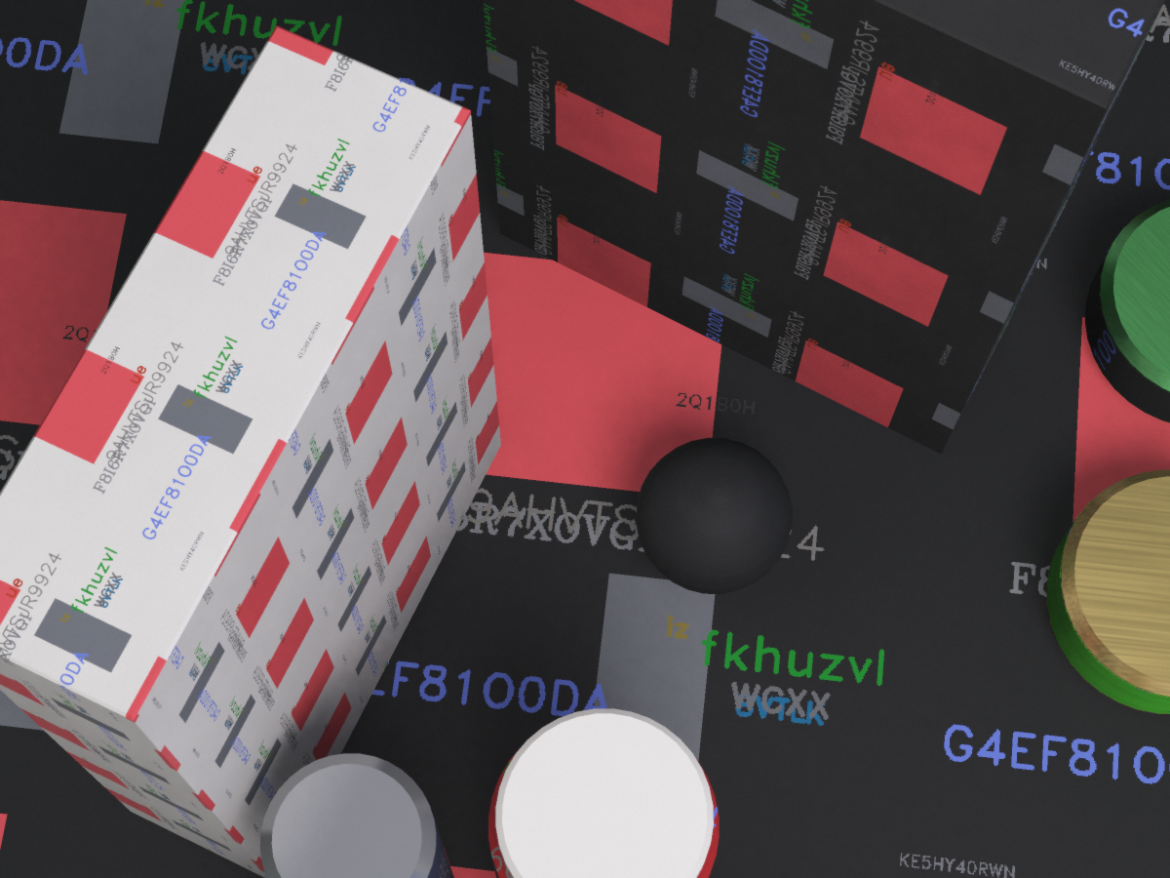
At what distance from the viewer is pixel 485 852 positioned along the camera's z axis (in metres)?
0.811

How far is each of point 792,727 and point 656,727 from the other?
0.158 metres

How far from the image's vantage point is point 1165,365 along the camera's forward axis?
836 mm

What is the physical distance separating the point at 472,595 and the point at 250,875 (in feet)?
0.424

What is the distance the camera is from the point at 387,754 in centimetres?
82.2

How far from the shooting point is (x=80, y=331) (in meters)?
0.875

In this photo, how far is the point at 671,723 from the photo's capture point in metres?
0.826

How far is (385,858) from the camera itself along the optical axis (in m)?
0.677

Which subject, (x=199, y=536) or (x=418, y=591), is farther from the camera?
(x=418, y=591)

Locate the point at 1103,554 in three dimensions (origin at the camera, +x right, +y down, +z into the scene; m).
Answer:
(0.186, 0.041, 0.812)

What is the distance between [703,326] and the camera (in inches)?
34.13

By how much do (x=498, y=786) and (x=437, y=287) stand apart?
156 mm

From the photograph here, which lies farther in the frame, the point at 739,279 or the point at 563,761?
the point at 739,279

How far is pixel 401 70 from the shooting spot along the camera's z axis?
91.3 cm

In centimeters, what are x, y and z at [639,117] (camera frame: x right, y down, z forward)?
(1.8, -10.4, 73.7)

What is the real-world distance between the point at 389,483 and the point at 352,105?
0.476 feet

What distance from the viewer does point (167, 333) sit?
0.579 metres

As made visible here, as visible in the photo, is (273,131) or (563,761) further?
(563,761)

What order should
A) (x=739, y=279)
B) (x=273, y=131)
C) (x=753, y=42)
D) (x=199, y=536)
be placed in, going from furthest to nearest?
(x=739, y=279) > (x=753, y=42) > (x=273, y=131) > (x=199, y=536)

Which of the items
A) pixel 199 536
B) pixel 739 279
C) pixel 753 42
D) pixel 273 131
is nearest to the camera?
pixel 199 536

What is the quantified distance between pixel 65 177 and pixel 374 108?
1.090 ft

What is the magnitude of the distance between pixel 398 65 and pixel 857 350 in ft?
0.763

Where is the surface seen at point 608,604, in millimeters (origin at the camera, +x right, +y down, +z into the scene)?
(9, 61, 841)
